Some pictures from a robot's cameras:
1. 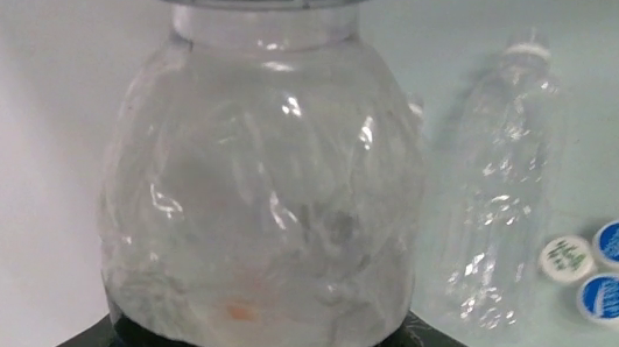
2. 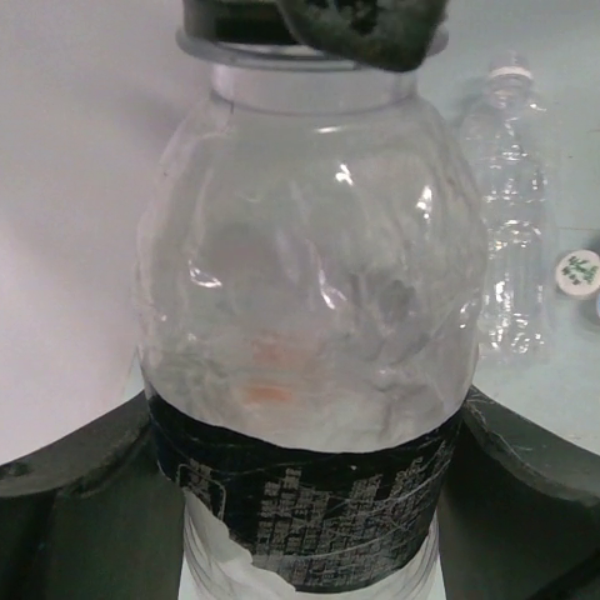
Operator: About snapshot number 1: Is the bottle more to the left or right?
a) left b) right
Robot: b
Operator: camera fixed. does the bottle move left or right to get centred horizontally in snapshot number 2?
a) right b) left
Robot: b
